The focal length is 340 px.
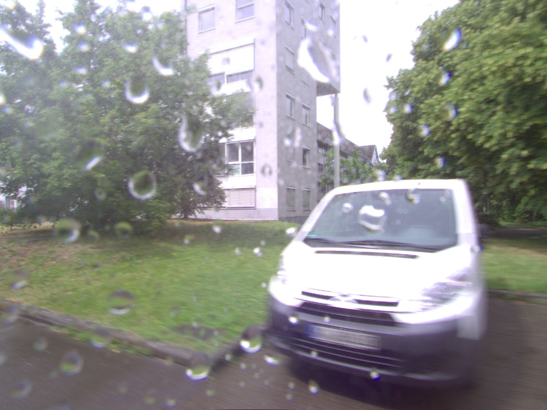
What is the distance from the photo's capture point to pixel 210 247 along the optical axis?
913cm

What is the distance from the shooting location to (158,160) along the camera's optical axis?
9.12m

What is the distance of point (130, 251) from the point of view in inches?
324

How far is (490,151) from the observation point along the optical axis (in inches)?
481

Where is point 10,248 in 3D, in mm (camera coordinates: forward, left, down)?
(7732, 6375, 1014)

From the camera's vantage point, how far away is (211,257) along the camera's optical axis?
818 centimetres

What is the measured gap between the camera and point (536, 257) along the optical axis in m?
10.4

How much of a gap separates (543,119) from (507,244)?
6478 millimetres

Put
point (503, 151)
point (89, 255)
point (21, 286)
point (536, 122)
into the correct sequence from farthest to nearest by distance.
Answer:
1. point (503, 151)
2. point (536, 122)
3. point (89, 255)
4. point (21, 286)

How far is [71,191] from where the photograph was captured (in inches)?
347

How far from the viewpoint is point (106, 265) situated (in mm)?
7217

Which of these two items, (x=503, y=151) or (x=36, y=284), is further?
(x=503, y=151)

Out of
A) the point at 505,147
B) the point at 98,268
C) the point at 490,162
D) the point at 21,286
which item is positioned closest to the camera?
the point at 21,286

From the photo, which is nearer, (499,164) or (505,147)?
(505,147)

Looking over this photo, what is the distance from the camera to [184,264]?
7391mm

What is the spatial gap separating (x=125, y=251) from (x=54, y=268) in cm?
161

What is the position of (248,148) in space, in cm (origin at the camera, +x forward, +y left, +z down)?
(2592, 201, -420)

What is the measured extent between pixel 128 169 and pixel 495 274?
31.3 feet

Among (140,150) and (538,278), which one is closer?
(538,278)

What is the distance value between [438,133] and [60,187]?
543 inches

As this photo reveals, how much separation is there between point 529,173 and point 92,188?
499 inches

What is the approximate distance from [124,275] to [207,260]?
6.30 feet

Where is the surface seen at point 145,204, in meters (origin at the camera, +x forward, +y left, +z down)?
(9.82, 3.84, -0.02)
